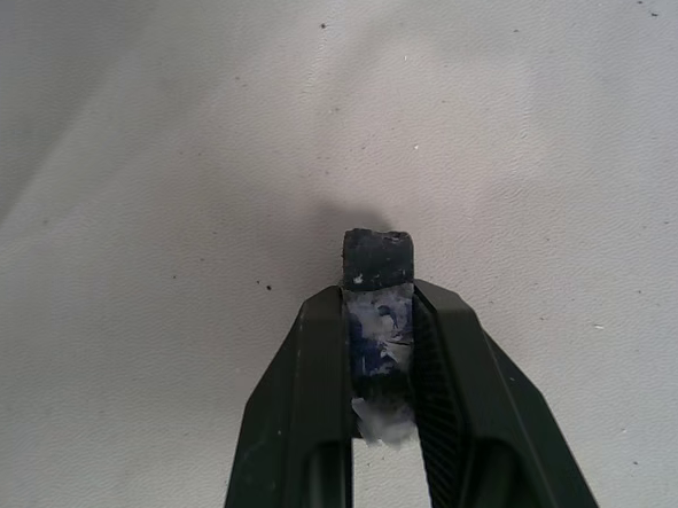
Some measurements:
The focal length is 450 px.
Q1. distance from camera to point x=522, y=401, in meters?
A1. 0.065 m

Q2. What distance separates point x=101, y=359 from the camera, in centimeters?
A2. 10.0 cm

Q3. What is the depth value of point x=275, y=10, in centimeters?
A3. 10.1 cm

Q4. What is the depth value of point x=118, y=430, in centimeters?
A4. 10.1 cm

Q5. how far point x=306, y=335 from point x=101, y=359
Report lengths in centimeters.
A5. 5.7 cm

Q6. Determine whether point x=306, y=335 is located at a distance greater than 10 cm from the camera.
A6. No

